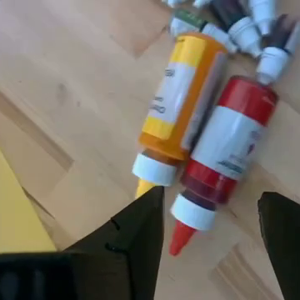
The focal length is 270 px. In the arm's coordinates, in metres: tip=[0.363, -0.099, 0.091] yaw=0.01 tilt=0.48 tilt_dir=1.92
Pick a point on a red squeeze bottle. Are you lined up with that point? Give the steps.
Red squeeze bottle: at (226, 145)
Spot straight below the gripper: (223, 193)
Gap right in the image ≈ 0.002 m
Gap up in the image ≈ 0.028 m
Image right, in the arm's axes = (cos(yaw), sin(yaw)) = (cos(0.01), sin(0.01)) = (1.000, 0.010)
Image up, in the arm's axes = (-sin(yaw), cos(yaw)) = (-0.010, 1.000)
Move = gap right × image right + gap up × image up = 0.002 × (1.000, 0.010) + 0.028 × (-0.010, 1.000) = (0.002, 0.028) m
Goal = tip + move = (0.363, -0.099) + (0.002, 0.028) = (0.365, -0.071) m
Distance to move = √(0.002² + 0.028²) = 0.028 m
Lined up (within 0.02 m)? 0.028 ≥ 0.02, so no
